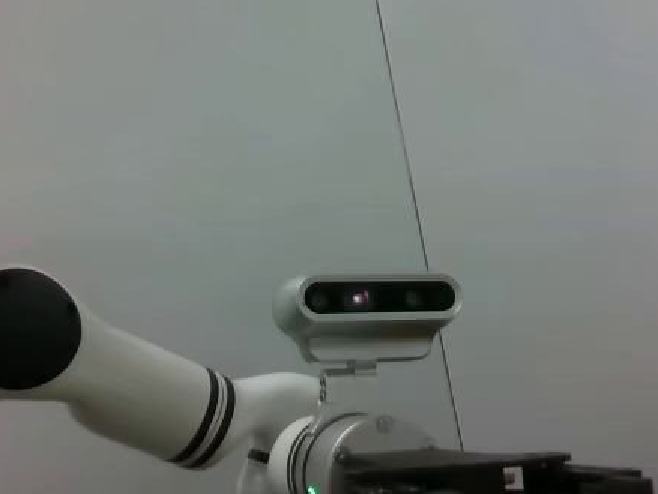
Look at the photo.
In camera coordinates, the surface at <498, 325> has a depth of 78.4 centimetres.
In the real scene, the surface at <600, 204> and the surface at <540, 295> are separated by 9.8 centimetres, point to point.
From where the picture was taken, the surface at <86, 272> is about 75.5 centimetres away.
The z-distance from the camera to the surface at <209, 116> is 77.3 centimetres.
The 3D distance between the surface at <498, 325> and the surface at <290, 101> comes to 26.3 centimetres.
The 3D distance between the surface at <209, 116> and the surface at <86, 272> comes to 16.5 centimetres.
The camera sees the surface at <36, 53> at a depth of 76.3 centimetres.
